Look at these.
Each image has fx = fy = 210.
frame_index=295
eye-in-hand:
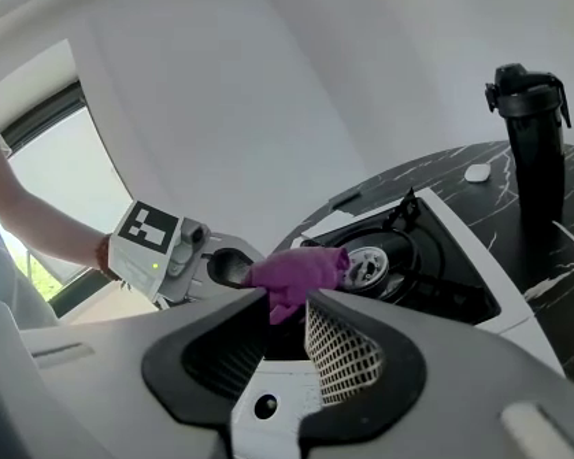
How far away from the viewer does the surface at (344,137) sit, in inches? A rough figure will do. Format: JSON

{"result_in": 40}

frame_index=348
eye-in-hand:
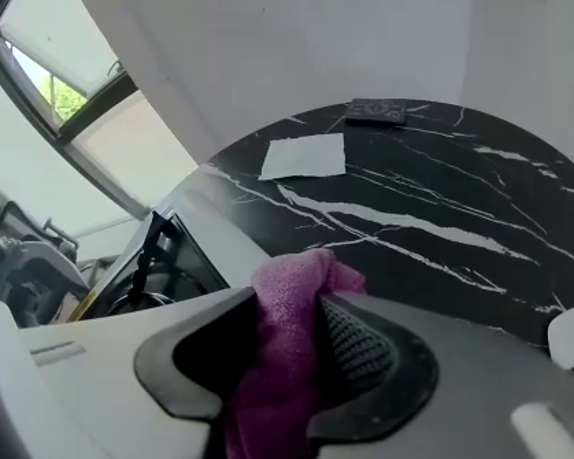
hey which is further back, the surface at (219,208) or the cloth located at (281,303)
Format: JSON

{"result": "surface at (219,208)"}

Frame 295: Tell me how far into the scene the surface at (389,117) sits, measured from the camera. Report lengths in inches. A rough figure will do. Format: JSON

{"result_in": 31}

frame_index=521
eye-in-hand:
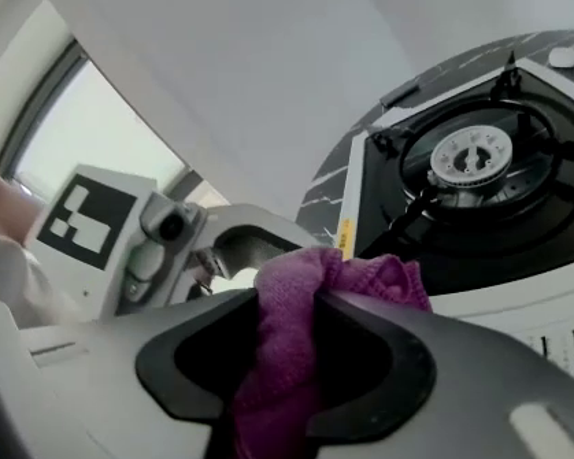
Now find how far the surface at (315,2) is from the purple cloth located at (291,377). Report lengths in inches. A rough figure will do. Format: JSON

{"result_in": 39}

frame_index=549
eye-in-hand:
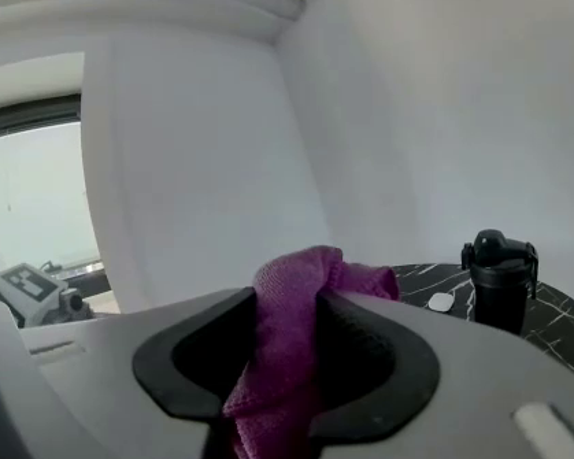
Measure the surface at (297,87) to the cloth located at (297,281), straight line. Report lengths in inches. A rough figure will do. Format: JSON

{"result_in": 47}

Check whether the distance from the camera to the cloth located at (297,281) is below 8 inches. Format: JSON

{"result": true}

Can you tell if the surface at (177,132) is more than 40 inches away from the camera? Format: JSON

{"result": false}

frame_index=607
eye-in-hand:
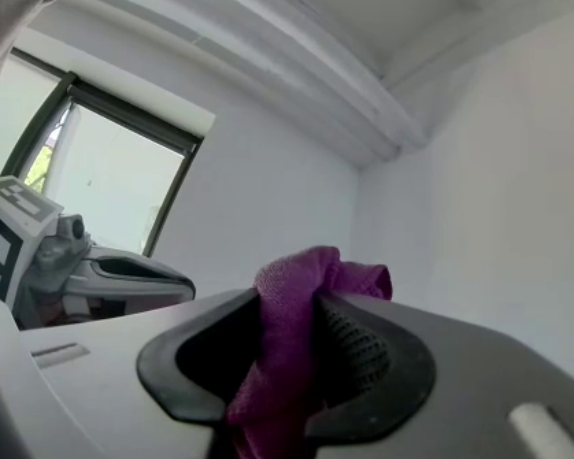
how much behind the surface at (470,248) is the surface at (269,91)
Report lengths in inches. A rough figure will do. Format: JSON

{"result_in": 9}

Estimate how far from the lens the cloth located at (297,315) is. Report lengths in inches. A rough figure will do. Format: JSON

{"result_in": 4}

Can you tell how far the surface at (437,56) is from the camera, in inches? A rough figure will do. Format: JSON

{"result_in": 41}

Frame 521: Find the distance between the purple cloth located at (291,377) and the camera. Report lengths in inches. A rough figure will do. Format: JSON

{"result_in": 3}

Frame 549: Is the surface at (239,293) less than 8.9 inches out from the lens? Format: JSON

{"result": true}

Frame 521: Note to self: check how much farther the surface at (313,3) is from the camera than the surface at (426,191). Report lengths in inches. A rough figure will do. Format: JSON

{"result_in": 14}

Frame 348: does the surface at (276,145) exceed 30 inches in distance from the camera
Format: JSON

{"result": false}

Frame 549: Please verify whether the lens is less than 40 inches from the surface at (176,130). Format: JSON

{"result": true}

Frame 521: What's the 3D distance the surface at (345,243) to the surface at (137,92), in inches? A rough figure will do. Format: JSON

{"result_in": 28}

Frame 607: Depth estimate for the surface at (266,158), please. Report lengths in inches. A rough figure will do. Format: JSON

{"result_in": 39}

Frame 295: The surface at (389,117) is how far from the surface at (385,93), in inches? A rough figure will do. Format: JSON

{"result_in": 4}

